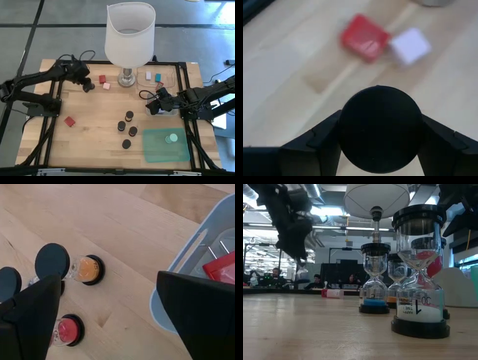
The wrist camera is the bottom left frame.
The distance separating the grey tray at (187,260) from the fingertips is 13.0 cm.
